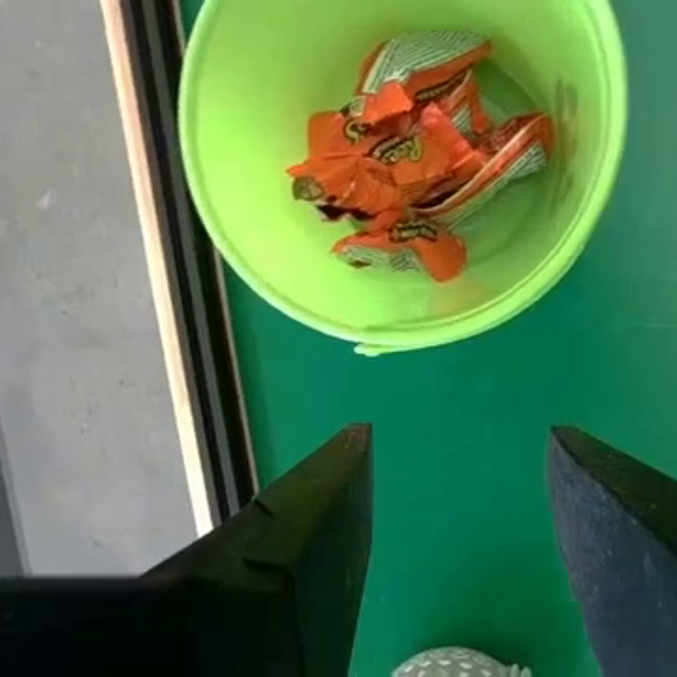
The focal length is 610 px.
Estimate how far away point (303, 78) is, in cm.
25.7
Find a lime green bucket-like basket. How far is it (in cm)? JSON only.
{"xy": [275, 53], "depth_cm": 23.5}
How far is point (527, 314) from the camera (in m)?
0.310
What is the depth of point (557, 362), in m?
0.310
